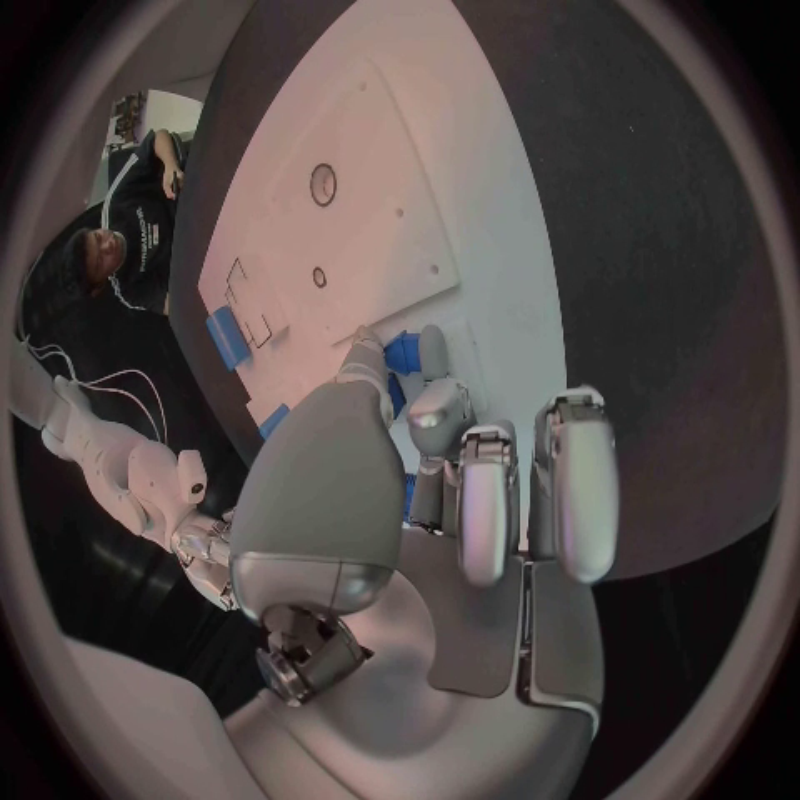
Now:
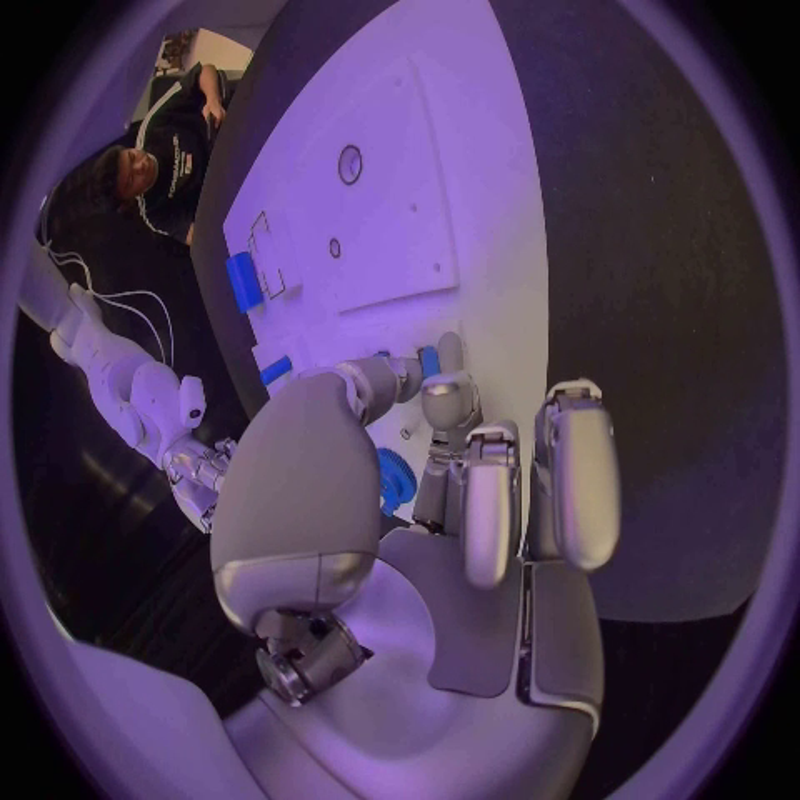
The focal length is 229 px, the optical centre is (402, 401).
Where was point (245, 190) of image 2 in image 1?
[216, 243]
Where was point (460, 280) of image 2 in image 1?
[461, 277]
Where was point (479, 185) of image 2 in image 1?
[464, 173]
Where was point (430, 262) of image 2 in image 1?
[426, 266]
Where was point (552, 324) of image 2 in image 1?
[561, 298]
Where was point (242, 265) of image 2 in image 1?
[223, 321]
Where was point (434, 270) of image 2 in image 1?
[431, 274]
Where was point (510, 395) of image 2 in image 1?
[530, 384]
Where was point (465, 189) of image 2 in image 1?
[451, 180]
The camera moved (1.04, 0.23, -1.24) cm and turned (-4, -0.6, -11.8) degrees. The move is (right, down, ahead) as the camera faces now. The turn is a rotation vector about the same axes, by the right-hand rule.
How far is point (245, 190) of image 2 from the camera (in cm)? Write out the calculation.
Match in image 1: (216, 243)
Lens distortion: too large to triangulate
Estimated depth ≈ 18.9 cm
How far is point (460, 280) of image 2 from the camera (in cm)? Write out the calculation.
Match in image 1: (461, 277)
Lens distortion: too large to triangulate
Estimated depth ≈ 12.5 cm
